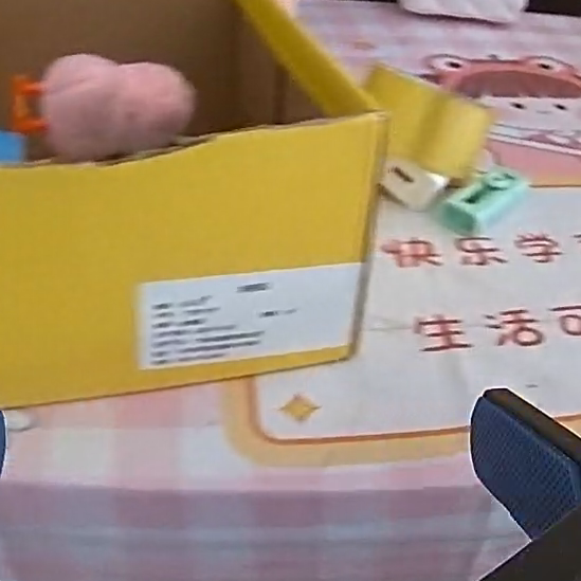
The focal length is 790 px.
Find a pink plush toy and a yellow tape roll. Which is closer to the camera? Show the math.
Pink plush toy: at (116, 105), depth ≈ 35.7 cm
Yellow tape roll: at (429, 120), depth ≈ 41.2 cm
Depths: 35.7 < 41.2
Closer: pink plush toy
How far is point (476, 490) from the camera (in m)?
0.275
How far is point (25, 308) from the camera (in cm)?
27.3
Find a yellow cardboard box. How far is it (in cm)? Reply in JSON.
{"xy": [48, 262], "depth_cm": 26.5}
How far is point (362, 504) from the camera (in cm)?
27.6
